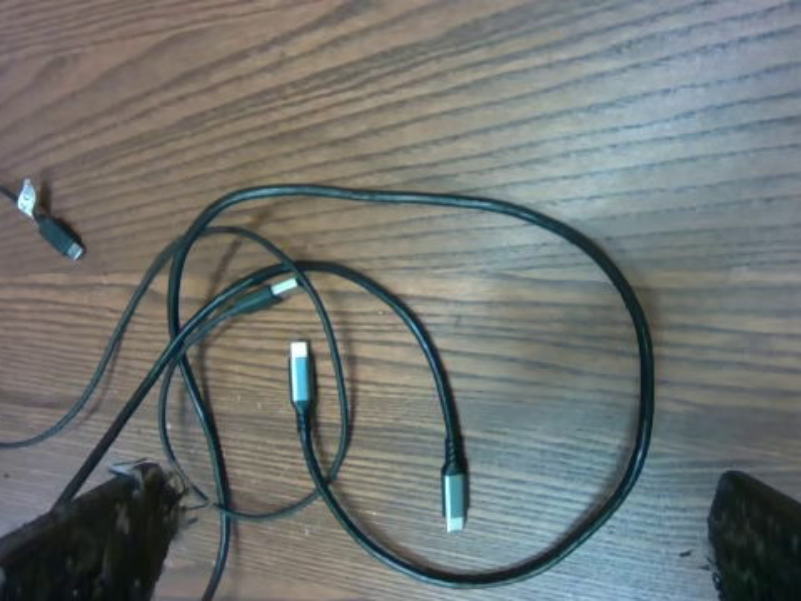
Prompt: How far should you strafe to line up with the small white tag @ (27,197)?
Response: 0.235 metres to the left.

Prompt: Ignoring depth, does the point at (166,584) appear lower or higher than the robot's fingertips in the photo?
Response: Lower.

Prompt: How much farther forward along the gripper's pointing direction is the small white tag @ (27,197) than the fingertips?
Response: 0.218 metres.

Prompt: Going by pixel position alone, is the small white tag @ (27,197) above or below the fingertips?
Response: Above.

